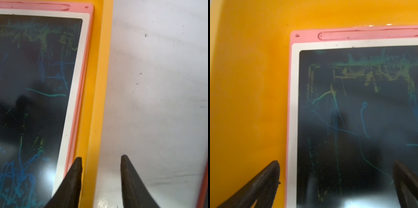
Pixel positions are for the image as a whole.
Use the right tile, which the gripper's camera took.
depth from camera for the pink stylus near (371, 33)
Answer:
4.7 inches
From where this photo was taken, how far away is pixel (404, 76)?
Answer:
4.2 inches
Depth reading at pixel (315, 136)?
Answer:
4.9 inches
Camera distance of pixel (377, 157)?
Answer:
4.2 inches
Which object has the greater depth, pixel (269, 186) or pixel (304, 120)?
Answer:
Pixel (304, 120)
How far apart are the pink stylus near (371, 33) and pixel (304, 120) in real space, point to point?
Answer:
4.6 inches
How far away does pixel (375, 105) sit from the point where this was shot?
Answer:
4.4 inches
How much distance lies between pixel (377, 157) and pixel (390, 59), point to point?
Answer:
3.9 inches
